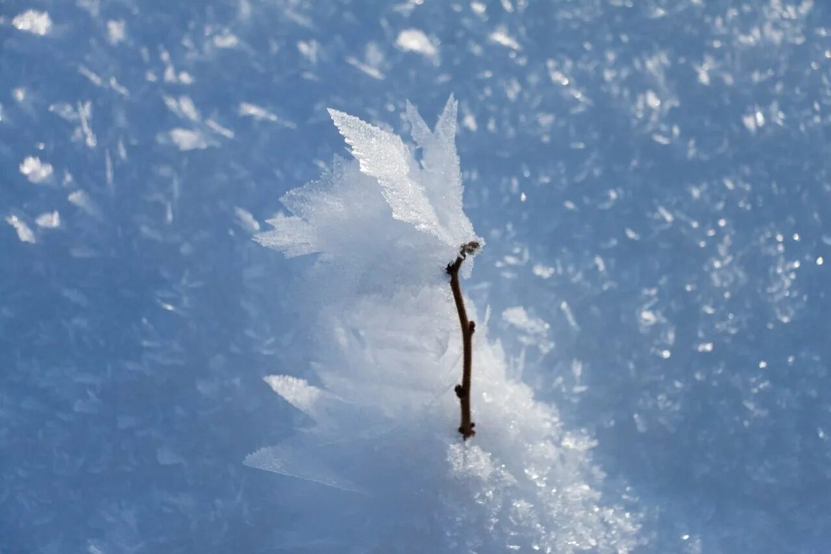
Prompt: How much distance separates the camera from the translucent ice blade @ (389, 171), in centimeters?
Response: 21.4 cm.

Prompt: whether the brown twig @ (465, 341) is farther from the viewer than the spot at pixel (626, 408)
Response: No.

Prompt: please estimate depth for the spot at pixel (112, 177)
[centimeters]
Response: 27.0 cm.

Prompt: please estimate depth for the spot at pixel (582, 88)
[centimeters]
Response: 27.7 cm.

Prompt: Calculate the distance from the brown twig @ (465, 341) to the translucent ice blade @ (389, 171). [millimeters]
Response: 31 mm.

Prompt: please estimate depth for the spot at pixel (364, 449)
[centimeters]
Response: 23.5 cm.

